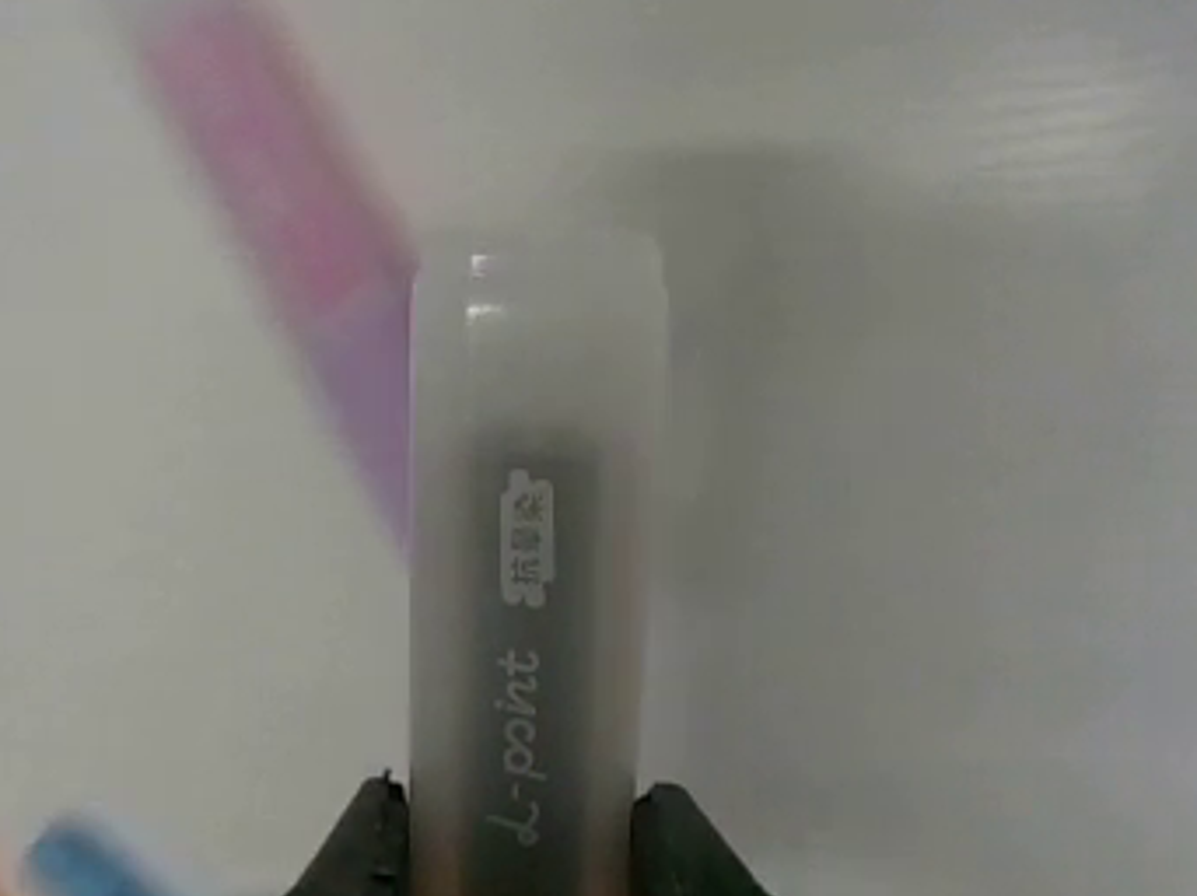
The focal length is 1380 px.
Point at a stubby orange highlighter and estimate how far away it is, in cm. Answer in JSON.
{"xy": [540, 330], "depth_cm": 11.5}
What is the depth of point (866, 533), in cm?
21.6
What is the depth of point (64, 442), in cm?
27.4
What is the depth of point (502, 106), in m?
0.217
